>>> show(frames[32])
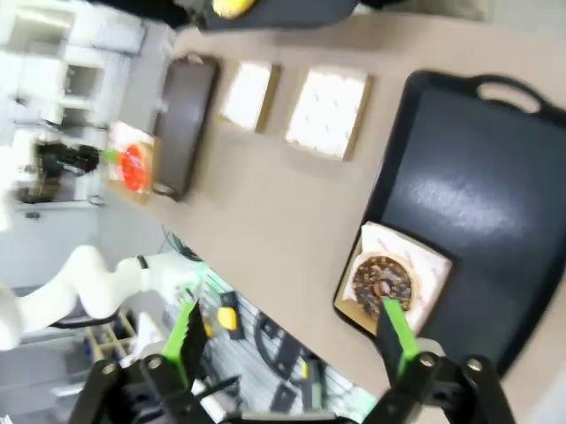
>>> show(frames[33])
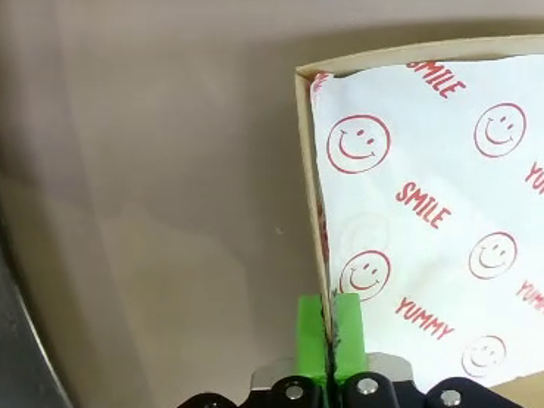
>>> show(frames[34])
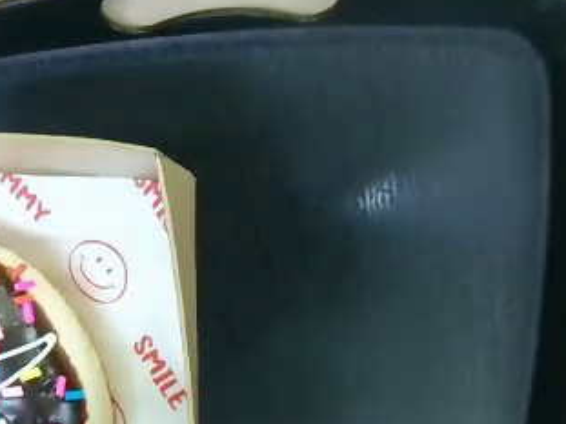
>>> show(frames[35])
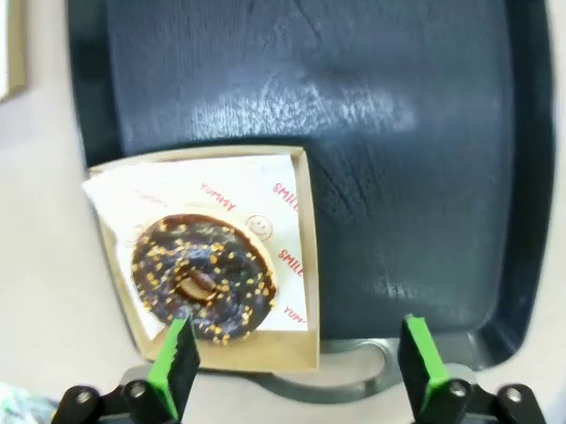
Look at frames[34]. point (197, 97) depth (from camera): 0.25 m
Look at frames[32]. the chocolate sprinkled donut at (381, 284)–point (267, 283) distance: 0.26 m
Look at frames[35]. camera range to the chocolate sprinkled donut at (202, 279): 0.22 m
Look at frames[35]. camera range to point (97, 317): 0.29 m
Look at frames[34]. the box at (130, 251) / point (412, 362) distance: 0.16 m
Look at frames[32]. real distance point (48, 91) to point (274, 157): 3.41 m
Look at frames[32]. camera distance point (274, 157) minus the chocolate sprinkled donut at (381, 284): 0.18 m
